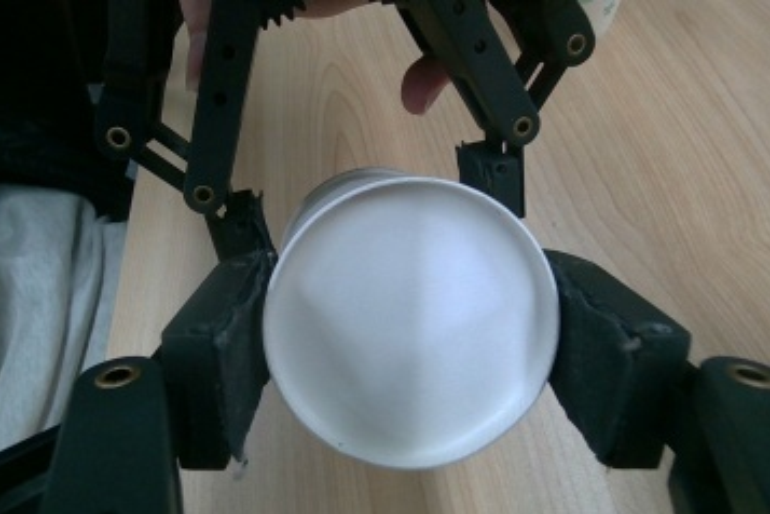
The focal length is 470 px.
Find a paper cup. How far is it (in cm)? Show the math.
Pixel: (410, 314)
Endpoints: (271, 287), (553, 358)
Size in the image = √((553 - 271)² + (358 - 287)²) = 291 px
Real size ≈ 5.2 cm
Depth = focal length × real size / size in the image = 470 × 5.2 / 291 = 8.4 cm
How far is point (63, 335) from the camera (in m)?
0.23
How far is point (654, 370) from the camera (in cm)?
6.7
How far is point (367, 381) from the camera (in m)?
0.08
